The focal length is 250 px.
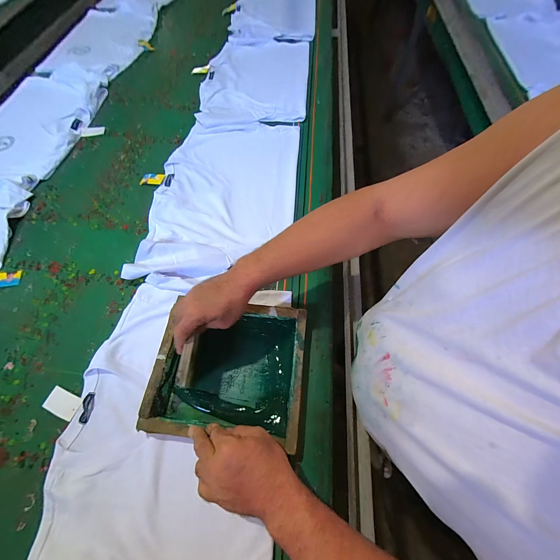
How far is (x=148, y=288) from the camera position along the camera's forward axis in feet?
1.804

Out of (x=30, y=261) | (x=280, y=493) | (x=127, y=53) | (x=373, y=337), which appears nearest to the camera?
(x=280, y=493)

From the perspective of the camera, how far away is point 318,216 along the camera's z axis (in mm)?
395

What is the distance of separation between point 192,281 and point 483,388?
0.505 m

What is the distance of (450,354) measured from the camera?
257 mm

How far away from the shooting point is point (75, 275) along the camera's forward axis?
0.579 metres

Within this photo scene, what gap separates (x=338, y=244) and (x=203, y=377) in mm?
342

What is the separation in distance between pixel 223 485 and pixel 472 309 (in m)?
0.354

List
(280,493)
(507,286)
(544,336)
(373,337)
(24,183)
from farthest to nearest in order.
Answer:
(24,183), (373,337), (280,493), (507,286), (544,336)

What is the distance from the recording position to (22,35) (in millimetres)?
1038

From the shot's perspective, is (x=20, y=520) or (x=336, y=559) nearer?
(x=336, y=559)

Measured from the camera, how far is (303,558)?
0.905 feet

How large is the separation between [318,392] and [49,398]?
0.493 metres

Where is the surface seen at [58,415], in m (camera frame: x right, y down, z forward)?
(-0.394, 0.242, 0.452)

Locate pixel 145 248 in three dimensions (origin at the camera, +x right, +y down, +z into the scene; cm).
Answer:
(-29.6, -6.9, 55.8)

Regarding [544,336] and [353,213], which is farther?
[353,213]

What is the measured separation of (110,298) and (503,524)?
0.669 m

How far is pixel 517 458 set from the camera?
191mm

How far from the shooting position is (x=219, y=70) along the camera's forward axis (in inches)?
36.30

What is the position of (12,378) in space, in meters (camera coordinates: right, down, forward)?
(-0.508, 0.187, 0.482)

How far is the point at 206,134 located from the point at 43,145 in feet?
1.604

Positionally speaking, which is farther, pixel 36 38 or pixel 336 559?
pixel 36 38

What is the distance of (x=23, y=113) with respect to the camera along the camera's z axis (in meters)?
0.833
